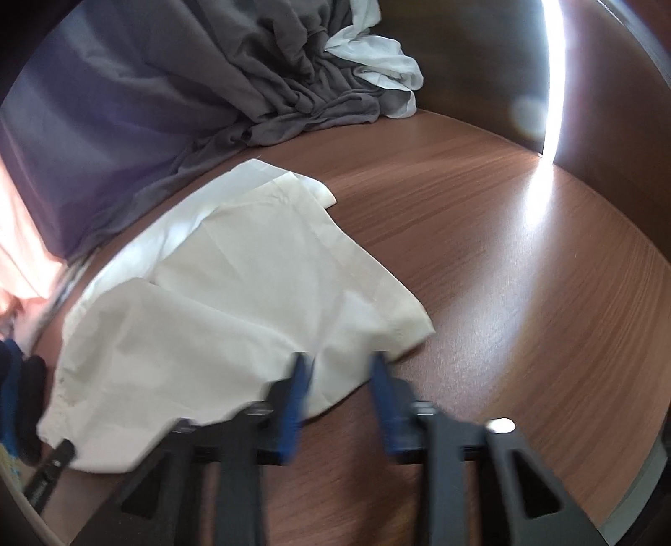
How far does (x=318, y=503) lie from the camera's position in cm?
8.9

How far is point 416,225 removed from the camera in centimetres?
18.4

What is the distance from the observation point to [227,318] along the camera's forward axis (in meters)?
0.129

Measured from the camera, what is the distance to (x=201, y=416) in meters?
0.106

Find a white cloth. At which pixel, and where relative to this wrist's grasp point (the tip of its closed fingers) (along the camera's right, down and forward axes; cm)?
[377, 63], offset (5.5, -36.6, 15.3)

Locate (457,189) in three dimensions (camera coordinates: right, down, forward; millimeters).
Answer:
(104, -82, 201)

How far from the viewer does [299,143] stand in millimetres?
344

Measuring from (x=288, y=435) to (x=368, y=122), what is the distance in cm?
41.2

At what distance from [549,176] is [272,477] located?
13.68 inches

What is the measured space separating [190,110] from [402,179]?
342 millimetres

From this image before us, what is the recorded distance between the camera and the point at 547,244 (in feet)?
0.474

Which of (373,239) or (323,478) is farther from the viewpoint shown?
(373,239)

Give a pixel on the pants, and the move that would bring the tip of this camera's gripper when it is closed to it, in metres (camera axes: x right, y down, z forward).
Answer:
(235, 311), offset (-0.059, -0.021, 0.005)

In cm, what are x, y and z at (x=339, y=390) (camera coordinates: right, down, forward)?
(0.0, 5.1, 11.6)

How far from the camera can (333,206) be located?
22.2 cm

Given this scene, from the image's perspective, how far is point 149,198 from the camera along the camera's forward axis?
333 mm

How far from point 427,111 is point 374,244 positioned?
343 mm

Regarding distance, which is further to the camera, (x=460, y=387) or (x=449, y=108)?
(x=449, y=108)

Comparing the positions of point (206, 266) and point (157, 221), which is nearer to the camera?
point (206, 266)
